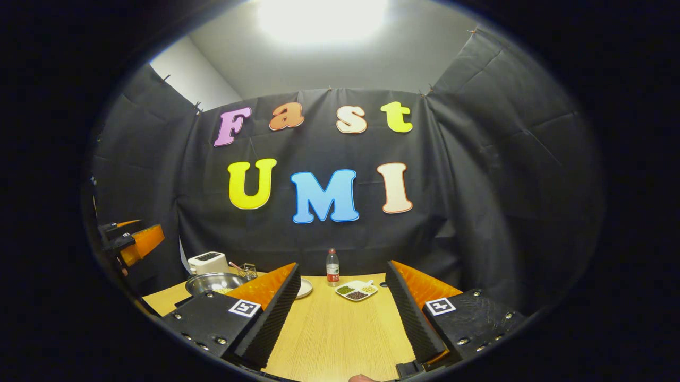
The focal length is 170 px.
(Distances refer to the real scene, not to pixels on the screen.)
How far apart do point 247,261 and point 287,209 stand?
1.530ft

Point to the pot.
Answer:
(211, 281)

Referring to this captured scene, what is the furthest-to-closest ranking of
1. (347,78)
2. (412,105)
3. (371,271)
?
(347,78), (412,105), (371,271)

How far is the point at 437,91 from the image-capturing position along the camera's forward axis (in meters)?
0.800

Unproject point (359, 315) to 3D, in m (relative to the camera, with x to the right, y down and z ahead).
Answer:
(0.068, 0.485, 0.458)

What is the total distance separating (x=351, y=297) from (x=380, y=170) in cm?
71.8

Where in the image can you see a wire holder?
(247,270)

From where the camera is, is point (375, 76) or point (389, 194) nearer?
point (389, 194)

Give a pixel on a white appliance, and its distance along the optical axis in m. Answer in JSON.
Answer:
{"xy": [207, 261], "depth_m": 0.557}

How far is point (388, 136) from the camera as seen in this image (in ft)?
3.022

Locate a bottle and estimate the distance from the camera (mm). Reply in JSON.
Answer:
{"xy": [332, 268], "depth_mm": 722}

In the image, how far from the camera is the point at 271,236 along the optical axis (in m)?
0.871

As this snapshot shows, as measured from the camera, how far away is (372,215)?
86.6cm

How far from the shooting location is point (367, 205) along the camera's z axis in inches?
34.44

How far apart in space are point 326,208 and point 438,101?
105.7 cm

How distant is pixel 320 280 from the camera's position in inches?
30.99

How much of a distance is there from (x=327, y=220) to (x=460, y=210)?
0.683m

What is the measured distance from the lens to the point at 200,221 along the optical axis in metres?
0.807

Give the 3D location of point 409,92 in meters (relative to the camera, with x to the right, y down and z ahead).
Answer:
(0.523, -0.892, 0.999)

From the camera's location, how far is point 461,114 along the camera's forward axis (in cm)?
65.2

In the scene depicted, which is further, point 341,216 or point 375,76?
point 375,76
